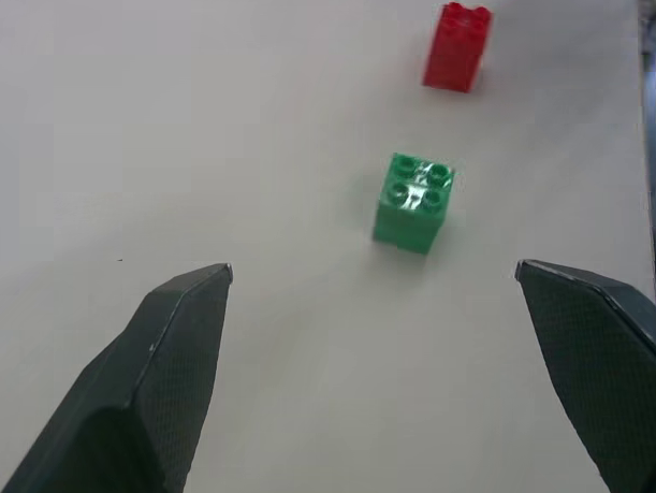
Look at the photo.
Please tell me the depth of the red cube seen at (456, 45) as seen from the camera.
25.6 cm
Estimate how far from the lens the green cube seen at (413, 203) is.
19.7 cm
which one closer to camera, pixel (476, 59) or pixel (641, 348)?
pixel (641, 348)
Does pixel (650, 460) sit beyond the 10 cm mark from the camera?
nope
